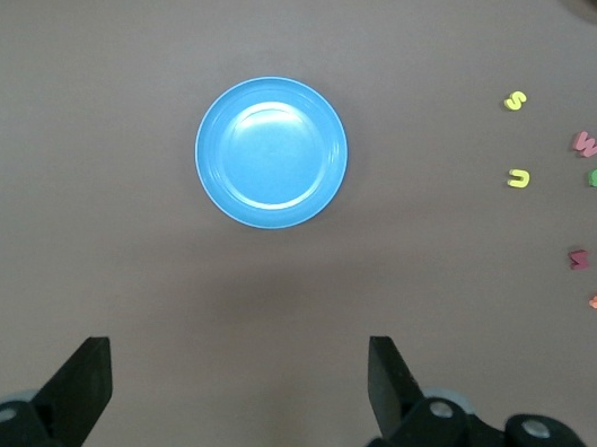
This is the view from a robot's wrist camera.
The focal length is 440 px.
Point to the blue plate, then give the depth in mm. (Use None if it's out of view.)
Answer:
(271, 152), 585 mm
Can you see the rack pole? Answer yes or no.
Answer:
No
